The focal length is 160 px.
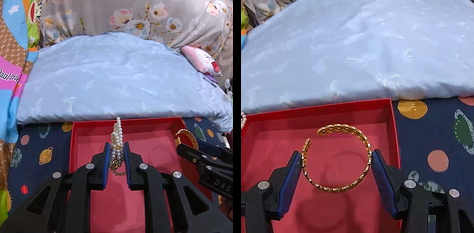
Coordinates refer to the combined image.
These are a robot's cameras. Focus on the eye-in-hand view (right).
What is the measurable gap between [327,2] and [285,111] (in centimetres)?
65.1

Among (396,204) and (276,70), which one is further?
(276,70)

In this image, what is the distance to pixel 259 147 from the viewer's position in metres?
0.231

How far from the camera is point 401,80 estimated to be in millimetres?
222

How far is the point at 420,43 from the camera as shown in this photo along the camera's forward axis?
277mm

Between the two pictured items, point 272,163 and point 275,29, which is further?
point 275,29

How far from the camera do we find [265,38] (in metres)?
0.462

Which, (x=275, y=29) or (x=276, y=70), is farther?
(x=275, y=29)

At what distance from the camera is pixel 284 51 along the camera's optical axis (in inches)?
13.61

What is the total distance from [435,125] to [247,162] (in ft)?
1.003

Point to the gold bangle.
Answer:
(338, 186)

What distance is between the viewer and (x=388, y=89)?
220 millimetres

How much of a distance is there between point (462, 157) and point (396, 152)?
10.8 cm

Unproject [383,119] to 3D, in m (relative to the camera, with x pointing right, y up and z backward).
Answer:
(0.036, -0.005, -0.216)

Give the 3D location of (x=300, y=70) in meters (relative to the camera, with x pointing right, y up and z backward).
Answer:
(-0.107, 0.089, -0.281)

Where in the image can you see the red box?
(391, 127)

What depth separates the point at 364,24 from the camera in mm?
363

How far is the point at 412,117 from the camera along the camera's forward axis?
0.221m

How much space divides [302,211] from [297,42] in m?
0.381
